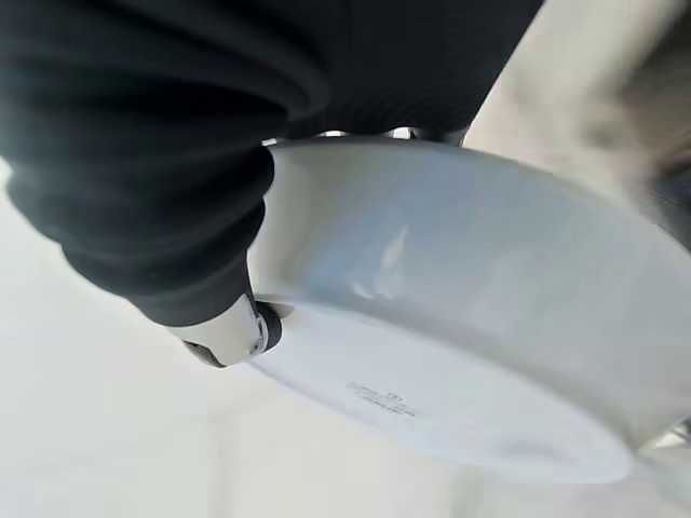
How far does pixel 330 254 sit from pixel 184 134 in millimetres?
53

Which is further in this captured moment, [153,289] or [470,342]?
[470,342]

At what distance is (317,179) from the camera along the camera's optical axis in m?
0.09

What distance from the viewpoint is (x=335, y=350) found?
135mm

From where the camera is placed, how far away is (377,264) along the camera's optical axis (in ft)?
0.29

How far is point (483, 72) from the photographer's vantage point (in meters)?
0.07

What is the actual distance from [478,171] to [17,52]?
0.262ft

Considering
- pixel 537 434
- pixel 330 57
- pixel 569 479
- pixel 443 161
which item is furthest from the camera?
pixel 569 479

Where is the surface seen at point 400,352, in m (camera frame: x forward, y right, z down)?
(0.111, 0.023, 0.025)

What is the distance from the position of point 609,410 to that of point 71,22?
13.2cm

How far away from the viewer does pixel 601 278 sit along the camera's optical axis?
0.267ft

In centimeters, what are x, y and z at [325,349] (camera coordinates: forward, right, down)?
(13.8, -0.1, 3.0)

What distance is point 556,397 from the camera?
88 millimetres

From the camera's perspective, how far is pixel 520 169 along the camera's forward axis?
0.08 m

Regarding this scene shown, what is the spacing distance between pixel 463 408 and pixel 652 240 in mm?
90

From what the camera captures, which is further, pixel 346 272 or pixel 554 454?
pixel 554 454

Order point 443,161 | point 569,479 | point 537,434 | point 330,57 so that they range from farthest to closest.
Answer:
point 569,479 → point 537,434 → point 443,161 → point 330,57

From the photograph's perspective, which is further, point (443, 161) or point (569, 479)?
point (569, 479)

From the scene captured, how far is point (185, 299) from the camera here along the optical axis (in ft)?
0.23

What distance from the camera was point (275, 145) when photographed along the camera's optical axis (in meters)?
0.10

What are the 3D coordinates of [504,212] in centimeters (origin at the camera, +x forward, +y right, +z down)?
(7.9, 4.1, -1.5)

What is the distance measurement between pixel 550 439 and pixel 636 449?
0.03 m
